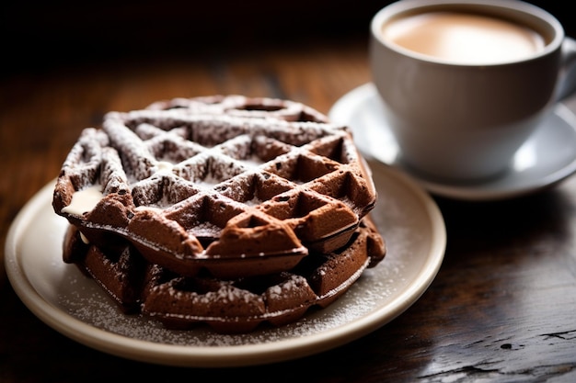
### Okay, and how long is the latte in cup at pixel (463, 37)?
The object referred to as the latte in cup at pixel (463, 37) is roughly 8.3 centimetres long.

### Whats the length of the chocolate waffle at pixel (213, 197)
Measured along its longest side, the chocolate waffle at pixel (213, 197) is about 13.0 centimetres.

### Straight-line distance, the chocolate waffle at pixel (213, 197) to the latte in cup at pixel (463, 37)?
distance from the chocolate waffle at pixel (213, 197) to the latte in cup at pixel (463, 37) is roughly 17.9 centimetres

